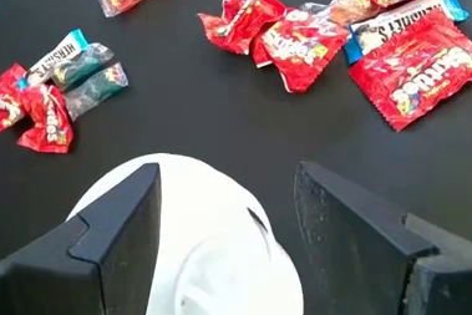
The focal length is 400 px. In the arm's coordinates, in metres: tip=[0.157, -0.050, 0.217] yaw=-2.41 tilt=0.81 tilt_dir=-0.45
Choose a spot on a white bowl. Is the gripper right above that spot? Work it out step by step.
White bowl: at (207, 258)
Where the gripper would land: (318, 234)
Offset right in the image ≈ -0.089 m
Offset up in the image ≈ -0.017 m
Image right, in the arm's axes = (cos(yaw), sin(yaw)) = (cos(-2.41), sin(-2.41)) = (-0.744, -0.668)
Image up, in the arm's axes = (-sin(yaw), cos(yaw)) = (0.668, -0.744)
Move = offset right × image right + offset up × image up = -0.089 × (-0.744, -0.668) + (-0.017) × (0.668, -0.744) = (0.055, 0.072) m
Goal = tip + move = (0.157, -0.050) + (0.055, 0.072) = (0.212, 0.022) m
Distance to move = √(0.055² + 0.072²) = 0.091 m
Lined up (within 0.02 m)? 0.091 ≥ 0.02, so no
